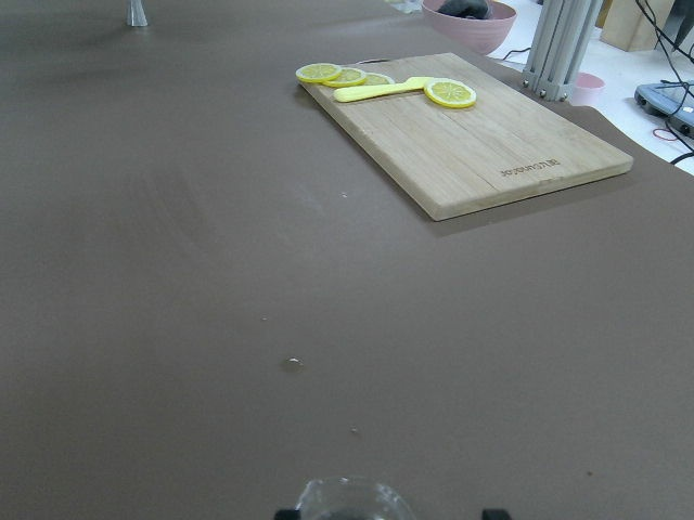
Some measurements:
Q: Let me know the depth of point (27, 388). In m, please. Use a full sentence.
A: The range from the camera to point (27, 388) is 0.284 metres.
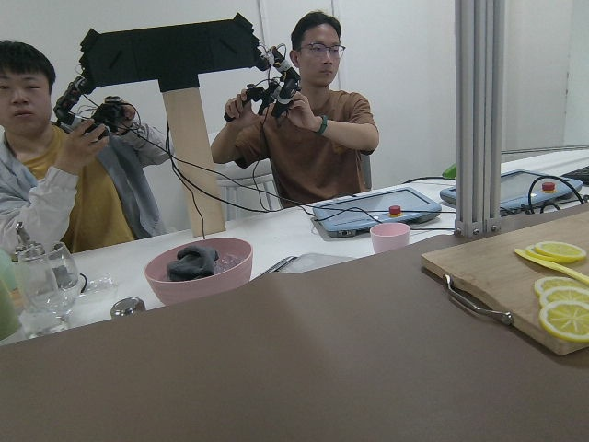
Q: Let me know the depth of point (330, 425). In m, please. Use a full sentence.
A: The range from the camera to point (330, 425) is 0.361 metres.
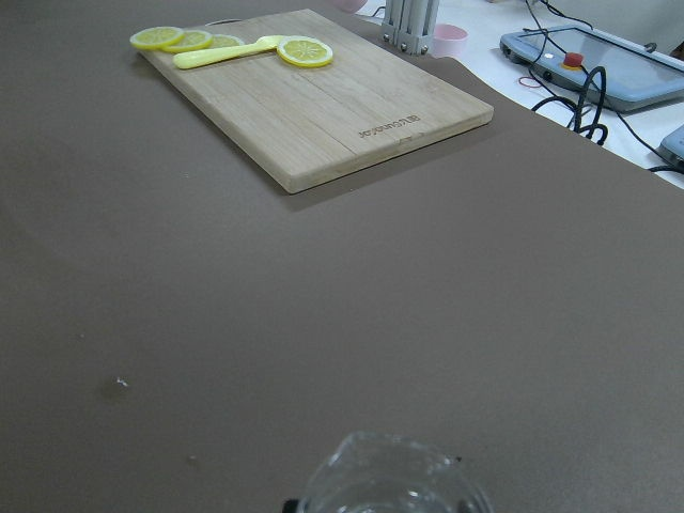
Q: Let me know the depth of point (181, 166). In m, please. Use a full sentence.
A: The range from the camera to point (181, 166) is 0.403 metres.
